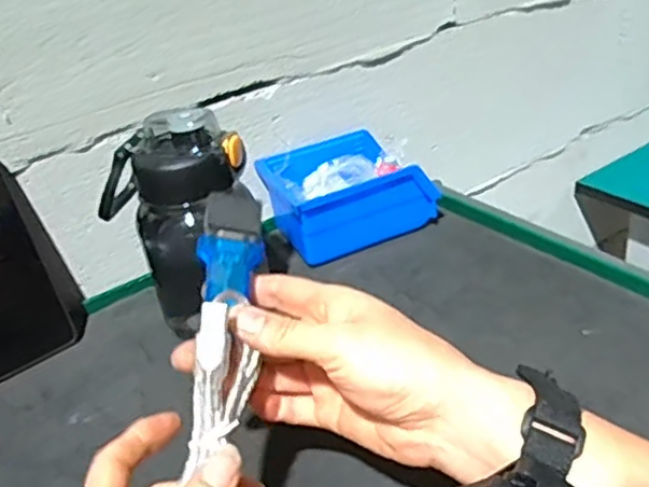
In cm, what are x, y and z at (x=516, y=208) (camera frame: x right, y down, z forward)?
(27.1, -4.9, 97.1)

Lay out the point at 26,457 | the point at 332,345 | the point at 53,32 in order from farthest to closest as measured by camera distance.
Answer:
the point at 53,32 > the point at 26,457 > the point at 332,345

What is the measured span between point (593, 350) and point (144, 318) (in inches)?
13.73

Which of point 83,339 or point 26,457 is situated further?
point 83,339

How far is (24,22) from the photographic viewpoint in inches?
20.03

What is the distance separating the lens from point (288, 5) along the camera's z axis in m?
0.63

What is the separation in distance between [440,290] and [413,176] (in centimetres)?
10.6

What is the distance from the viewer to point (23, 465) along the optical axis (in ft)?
1.51

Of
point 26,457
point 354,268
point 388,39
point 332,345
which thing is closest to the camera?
point 332,345

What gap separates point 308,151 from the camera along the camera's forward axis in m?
0.68

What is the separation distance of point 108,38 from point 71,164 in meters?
0.10

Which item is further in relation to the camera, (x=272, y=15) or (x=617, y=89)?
(x=617, y=89)

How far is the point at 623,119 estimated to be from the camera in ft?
3.21

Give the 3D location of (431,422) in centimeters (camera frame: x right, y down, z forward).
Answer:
(4.9, 8.2, 31.7)

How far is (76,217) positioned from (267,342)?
0.31m

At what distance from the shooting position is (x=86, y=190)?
57.7cm

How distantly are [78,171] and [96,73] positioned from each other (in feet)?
0.26

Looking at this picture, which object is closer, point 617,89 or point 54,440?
point 54,440

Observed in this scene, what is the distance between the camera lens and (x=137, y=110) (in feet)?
1.89

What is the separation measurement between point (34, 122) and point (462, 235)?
0.36 metres

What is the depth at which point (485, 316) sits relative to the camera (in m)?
0.54

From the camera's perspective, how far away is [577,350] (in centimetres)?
47.7

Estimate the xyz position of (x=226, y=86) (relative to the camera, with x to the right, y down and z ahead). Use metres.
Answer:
(-0.085, -0.137, 0.614)
